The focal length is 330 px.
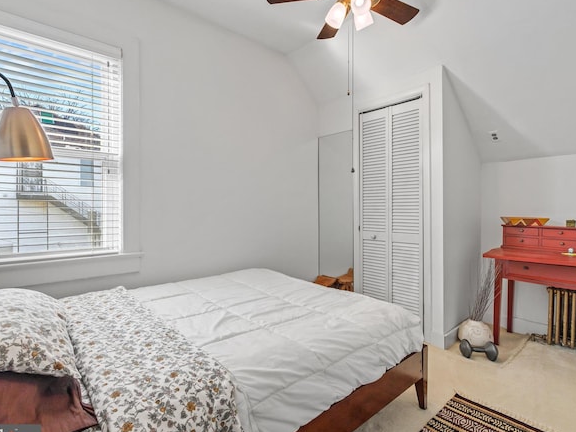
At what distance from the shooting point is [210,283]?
2.36 m

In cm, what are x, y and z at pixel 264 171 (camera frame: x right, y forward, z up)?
(-23, 318, 43)

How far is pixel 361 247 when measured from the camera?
131 inches

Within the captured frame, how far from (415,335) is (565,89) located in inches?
82.5

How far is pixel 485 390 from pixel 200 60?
3.16 m

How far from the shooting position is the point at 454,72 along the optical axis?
264 centimetres

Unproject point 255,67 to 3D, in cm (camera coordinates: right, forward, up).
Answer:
(-31, 309, 141)

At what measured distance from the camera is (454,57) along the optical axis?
2553 mm

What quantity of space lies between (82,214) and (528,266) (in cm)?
327

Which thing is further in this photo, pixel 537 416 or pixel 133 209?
pixel 133 209

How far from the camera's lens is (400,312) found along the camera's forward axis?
1788 mm

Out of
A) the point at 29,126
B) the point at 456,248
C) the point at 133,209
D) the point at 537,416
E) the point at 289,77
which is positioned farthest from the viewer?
the point at 289,77

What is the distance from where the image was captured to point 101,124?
7.35ft

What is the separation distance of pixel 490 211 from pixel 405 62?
1.62 metres

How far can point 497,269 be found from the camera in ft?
9.37

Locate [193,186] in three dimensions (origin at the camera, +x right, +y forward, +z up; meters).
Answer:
(-0.77, 2.67, 0.24)

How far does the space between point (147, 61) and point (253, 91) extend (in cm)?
99

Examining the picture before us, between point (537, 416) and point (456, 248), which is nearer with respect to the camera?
point (537, 416)

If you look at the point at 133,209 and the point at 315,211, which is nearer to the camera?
the point at 133,209

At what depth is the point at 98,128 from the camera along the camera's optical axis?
223 centimetres

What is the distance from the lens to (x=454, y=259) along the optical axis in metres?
2.83

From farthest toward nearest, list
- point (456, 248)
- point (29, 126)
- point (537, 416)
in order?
point (456, 248), point (537, 416), point (29, 126)

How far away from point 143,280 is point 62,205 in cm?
74
